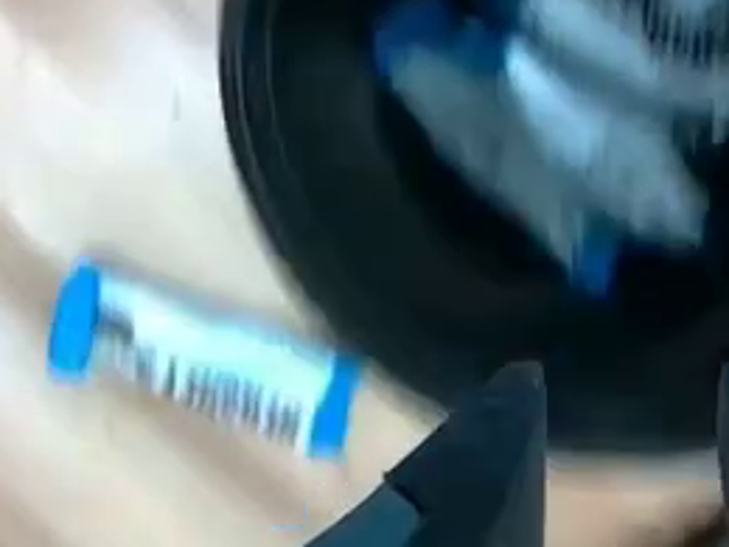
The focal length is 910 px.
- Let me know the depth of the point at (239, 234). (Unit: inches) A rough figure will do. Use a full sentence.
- The distance between the lens and the point at (239, 234) is 11 inches.
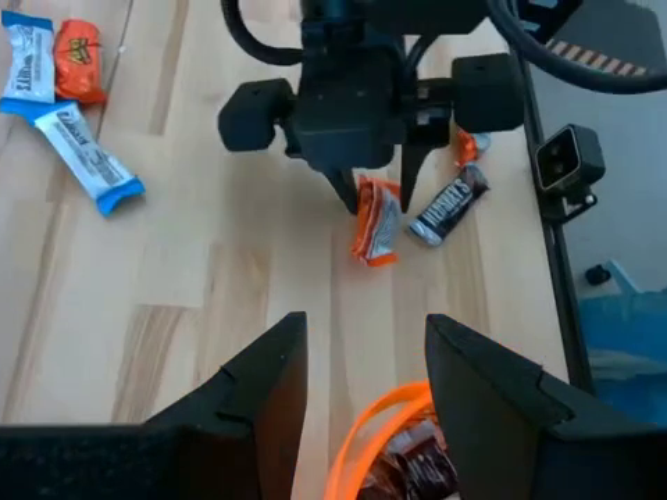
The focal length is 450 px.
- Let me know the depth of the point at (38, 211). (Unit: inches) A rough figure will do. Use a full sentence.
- The distance between the lens and the point at (38, 211) is 11 inches.
